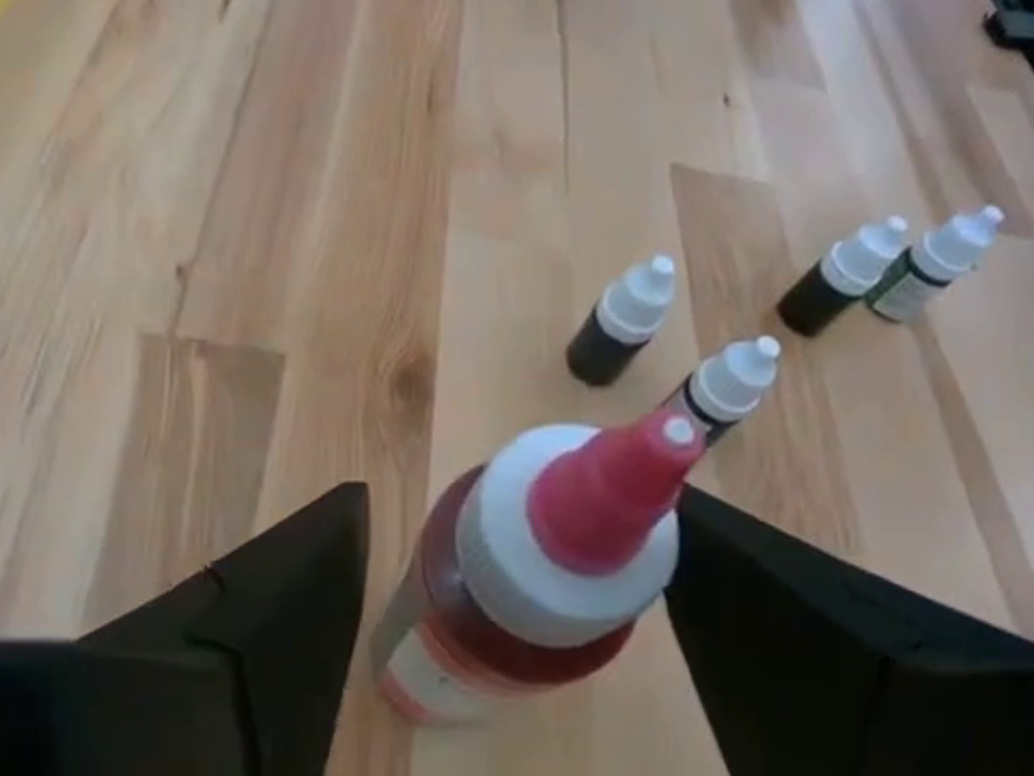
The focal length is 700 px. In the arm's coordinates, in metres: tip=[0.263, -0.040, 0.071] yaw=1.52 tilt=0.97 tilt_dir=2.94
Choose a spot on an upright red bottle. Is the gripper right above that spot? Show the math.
Upright red bottle: pixel (537, 565)
Spot straight below the gripper: (517, 516)
Gap right in the picture ≈ -0.005 m (measured parallel to the ground, though from here the point appears right of the landing spot)
Gap up in the picture ≈ -0.016 m
Picture right, in the arm's axes = (cos(yaw), sin(yaw)) = (cos(1.52), sin(1.52)) = (0.051, 0.999)
Picture up, in the arm's axes = (-sin(yaw), cos(yaw)) = (-0.999, 0.051)
Move = gap right × picture right + gap up × picture up = -0.005 × (0.051, 0.999) + (-0.016) × (-0.999, 0.051) = (0.016, -0.006) m
Goal = tip + move = (0.263, -0.040) + (0.016, -0.006) = (0.279, -0.046) m
Length of the move = √(0.016² + (-0.006)²) = 0.017 m
Lined up (within 0.02 m)? 0.017 < 0.02, so yes
